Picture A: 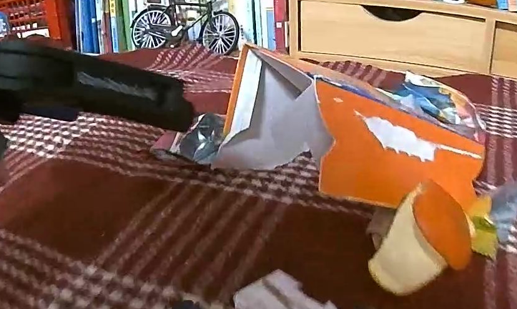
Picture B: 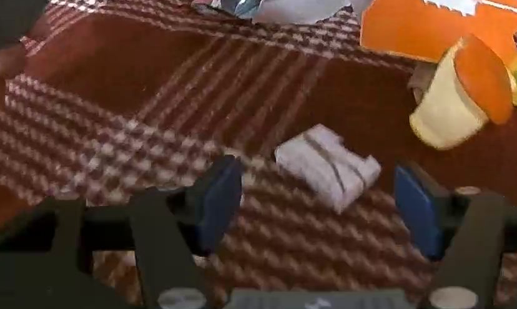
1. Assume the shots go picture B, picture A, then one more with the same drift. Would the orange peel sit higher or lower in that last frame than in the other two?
lower
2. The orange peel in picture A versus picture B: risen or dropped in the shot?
dropped
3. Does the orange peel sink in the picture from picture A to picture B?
no
